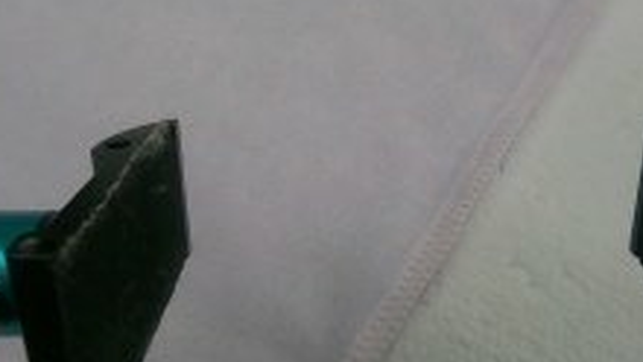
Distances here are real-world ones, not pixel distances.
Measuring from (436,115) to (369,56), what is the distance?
32 mm

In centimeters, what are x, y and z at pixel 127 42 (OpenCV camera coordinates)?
(-6.6, -4.8, 21.5)

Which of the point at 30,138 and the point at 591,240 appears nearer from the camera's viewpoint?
the point at 591,240

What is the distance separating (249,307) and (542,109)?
100 millimetres

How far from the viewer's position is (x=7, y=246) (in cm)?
7.1

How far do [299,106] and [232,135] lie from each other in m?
0.022

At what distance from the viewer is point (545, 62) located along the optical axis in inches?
7.56

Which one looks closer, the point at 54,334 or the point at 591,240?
the point at 54,334

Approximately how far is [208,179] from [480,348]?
8.5 cm

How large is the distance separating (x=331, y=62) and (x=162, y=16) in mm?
66

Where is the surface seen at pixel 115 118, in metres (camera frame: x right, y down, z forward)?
(-0.063, -0.020, 0.196)

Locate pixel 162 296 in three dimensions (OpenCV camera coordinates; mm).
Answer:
(-23, 16, 93)

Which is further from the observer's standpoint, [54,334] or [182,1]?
[182,1]

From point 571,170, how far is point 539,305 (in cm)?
4.1

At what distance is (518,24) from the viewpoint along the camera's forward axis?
20.2 cm

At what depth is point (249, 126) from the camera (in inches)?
7.43

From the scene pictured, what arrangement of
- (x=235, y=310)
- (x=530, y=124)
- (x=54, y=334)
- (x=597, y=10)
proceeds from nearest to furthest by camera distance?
(x=54, y=334) → (x=235, y=310) → (x=530, y=124) → (x=597, y=10)

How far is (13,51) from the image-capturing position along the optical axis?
0.219 m

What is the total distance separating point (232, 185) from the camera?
0.178 meters

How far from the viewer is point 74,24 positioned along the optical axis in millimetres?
223

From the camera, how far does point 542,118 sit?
0.591 feet

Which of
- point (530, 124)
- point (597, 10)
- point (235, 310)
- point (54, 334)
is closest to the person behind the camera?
point (54, 334)

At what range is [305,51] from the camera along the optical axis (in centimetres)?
20.5
